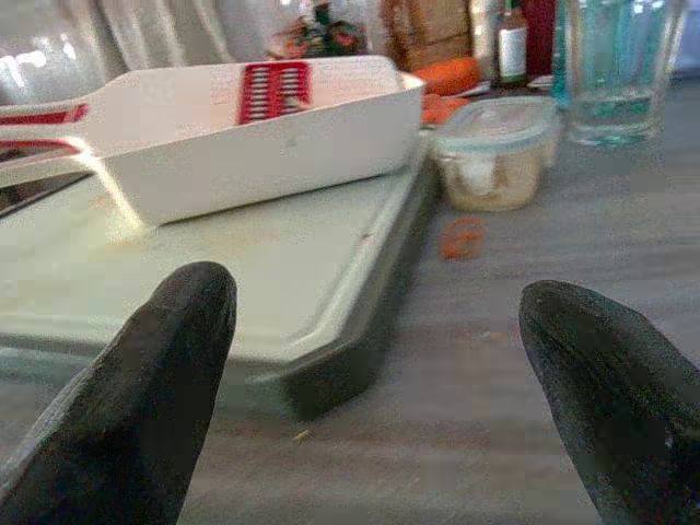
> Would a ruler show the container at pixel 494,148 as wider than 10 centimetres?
nope
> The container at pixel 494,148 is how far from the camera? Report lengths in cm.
23.0
